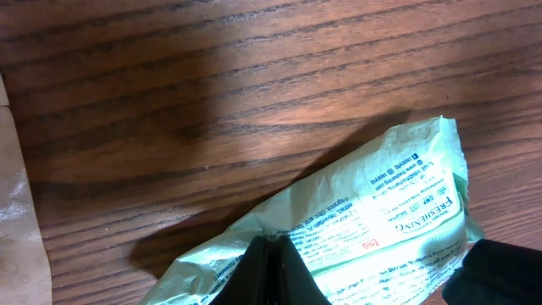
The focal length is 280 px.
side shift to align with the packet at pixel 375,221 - Right 36 mm.
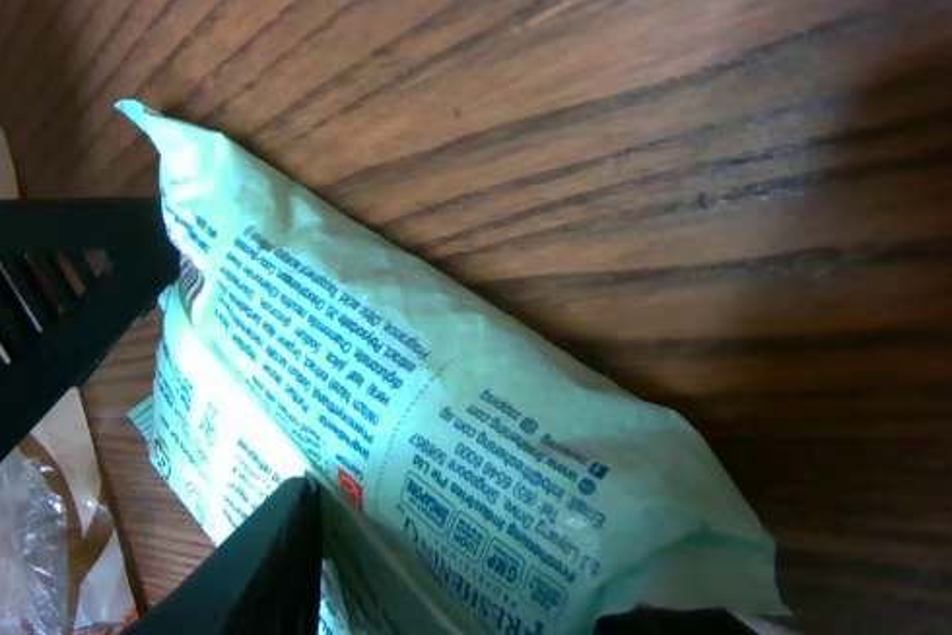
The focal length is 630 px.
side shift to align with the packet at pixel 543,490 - Right 11 mm.
